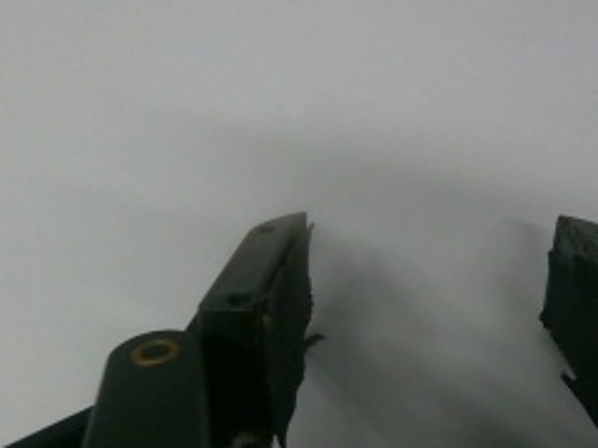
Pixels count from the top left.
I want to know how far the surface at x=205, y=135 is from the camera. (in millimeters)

about 165 millimeters

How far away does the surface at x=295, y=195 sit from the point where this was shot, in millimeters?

about 152 millimeters

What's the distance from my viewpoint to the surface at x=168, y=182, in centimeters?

about 16.1 centimeters

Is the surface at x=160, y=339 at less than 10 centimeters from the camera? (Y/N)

Y

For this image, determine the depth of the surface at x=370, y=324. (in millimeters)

about 135 millimeters

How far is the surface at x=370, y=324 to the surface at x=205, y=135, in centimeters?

about 7.4 centimeters

